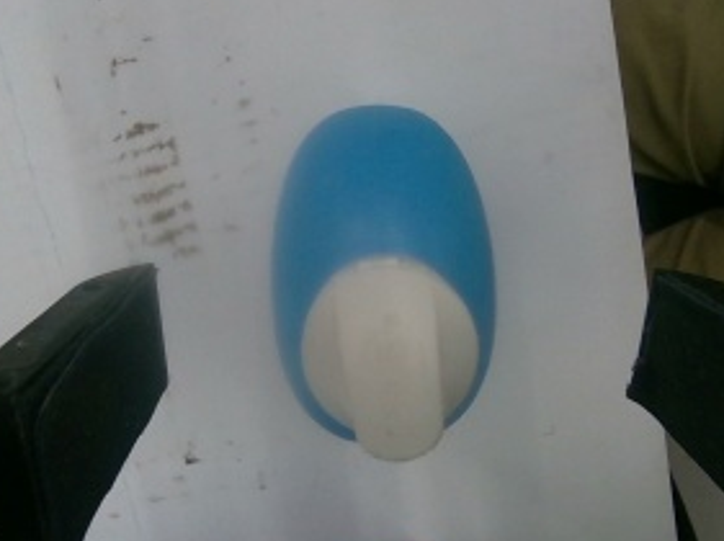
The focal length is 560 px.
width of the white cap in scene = 31 millimetres
